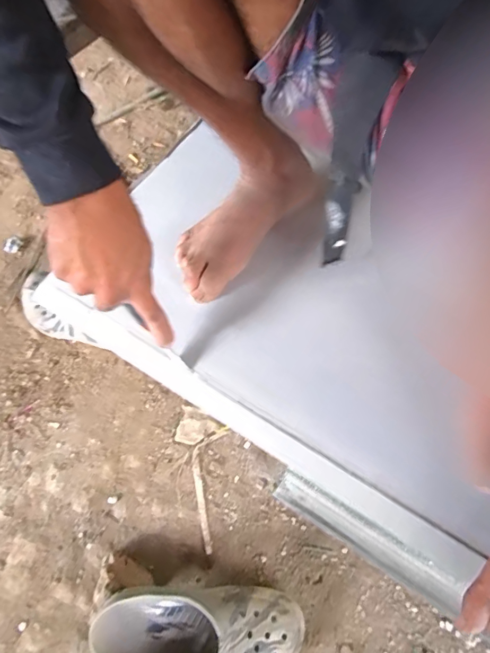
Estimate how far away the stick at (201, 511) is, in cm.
64.5
